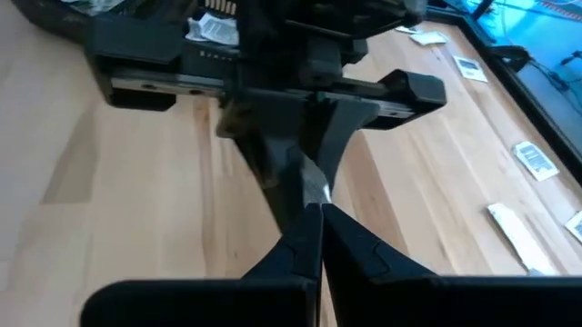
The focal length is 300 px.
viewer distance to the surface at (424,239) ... 29 cm
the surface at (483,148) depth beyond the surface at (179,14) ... 5 cm
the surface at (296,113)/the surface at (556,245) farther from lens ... The surface at (556,245)
